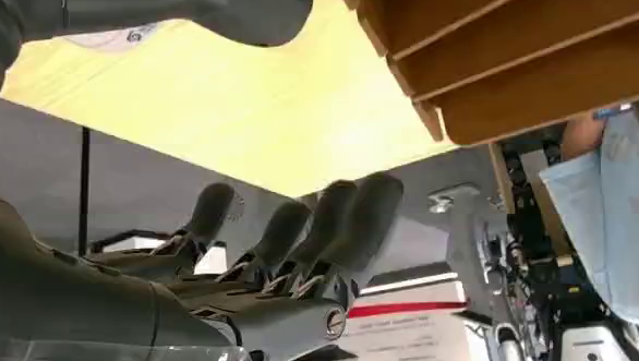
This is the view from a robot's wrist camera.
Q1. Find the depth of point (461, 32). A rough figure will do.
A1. 21 cm.

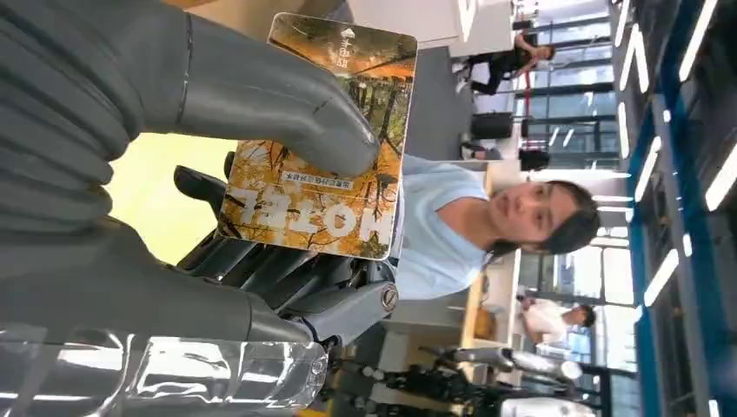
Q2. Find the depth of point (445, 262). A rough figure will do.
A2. 95 cm.

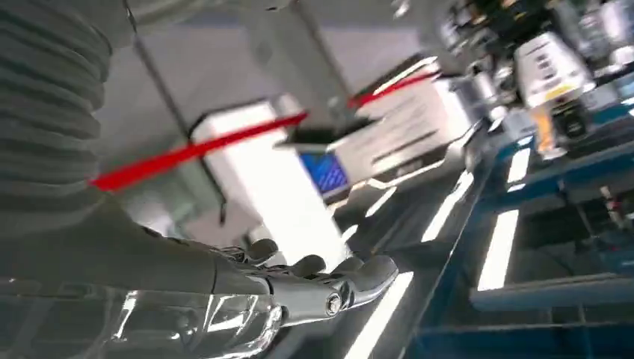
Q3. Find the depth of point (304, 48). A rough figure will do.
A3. 143 cm.

